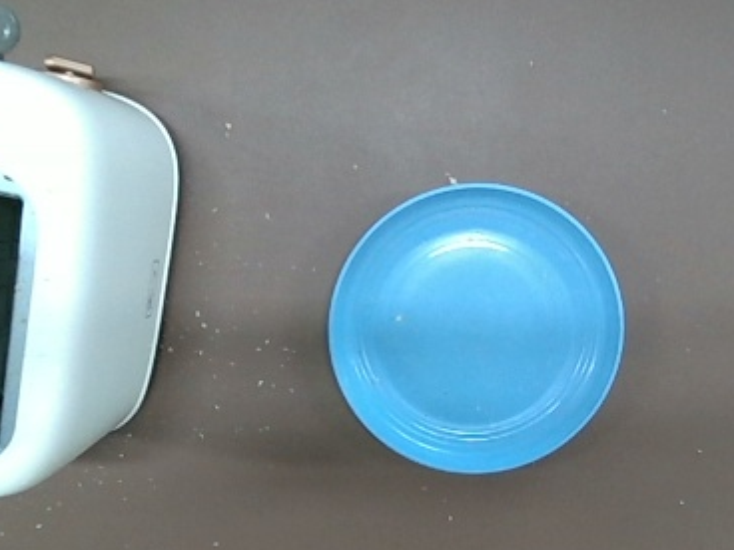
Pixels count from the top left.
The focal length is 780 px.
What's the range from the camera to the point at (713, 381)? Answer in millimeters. Approximately 539 millimeters.
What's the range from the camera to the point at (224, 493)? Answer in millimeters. Approximately 555 millimeters.
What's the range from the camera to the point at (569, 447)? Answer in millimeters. Approximately 546 millimeters.
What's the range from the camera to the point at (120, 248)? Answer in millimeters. Approximately 426 millimeters.
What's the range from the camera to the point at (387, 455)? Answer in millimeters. Approximately 550 millimeters.
